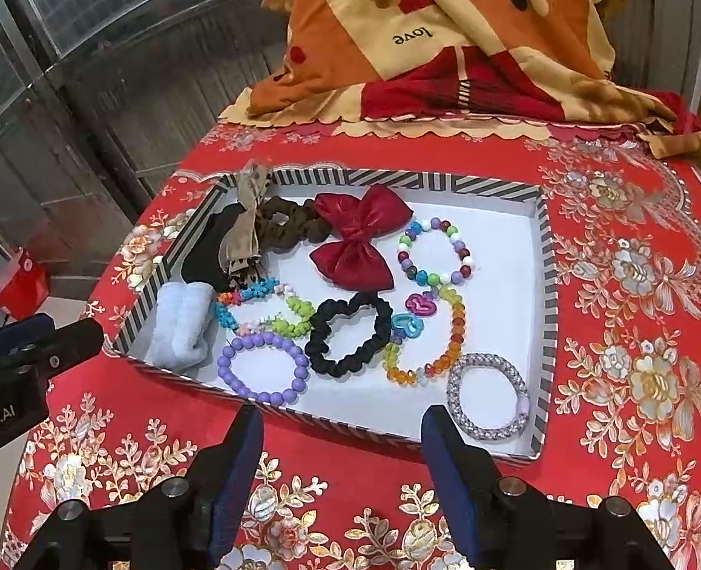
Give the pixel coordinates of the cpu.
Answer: I can't spot any cpu.
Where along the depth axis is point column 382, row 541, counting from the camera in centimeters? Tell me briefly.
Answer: About 18.4cm from the camera.
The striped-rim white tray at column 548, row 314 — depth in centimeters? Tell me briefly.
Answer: Depth: 22.5cm.
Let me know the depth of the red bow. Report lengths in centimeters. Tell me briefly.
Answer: About 30.9cm from the camera.
